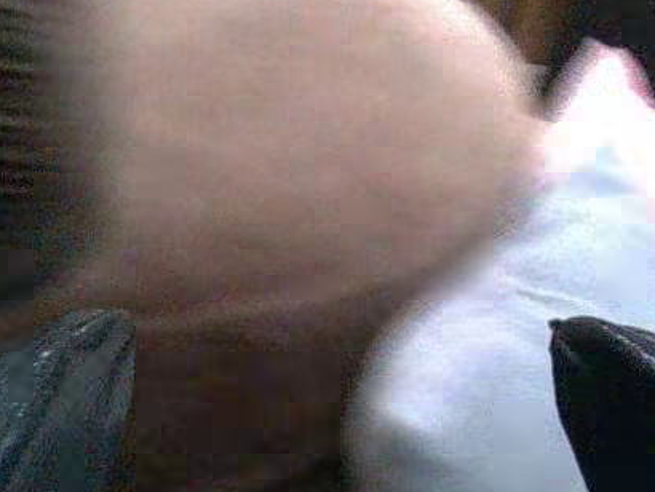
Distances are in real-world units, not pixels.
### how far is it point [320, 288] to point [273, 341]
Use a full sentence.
Taking depth into account, point [320, 288] and point [273, 341] are 1.4 in apart.

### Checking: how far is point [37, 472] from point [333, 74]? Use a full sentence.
As the crow flies, point [37, 472] to point [333, 74] is 15.1 in.

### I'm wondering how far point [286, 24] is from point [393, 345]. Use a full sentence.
A straight line from point [393, 345] to point [286, 24] would be 11.1 in long.

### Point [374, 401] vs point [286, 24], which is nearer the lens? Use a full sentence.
Comparing how far point [374, 401] and point [286, 24] are from the camera, the nearer is point [374, 401].

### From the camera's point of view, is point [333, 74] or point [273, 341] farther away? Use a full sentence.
Seen from the camera, of point [273, 341] and point [333, 74] the further one is point [333, 74].

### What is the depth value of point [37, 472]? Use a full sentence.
Point [37, 472] has a depth from the camera of 2.6 in.

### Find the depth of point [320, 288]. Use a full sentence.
The camera's distance to point [320, 288] comes out to 13.4 in.

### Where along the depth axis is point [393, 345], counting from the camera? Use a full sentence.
The range from the camera to point [393, 345] is 10.7 in.

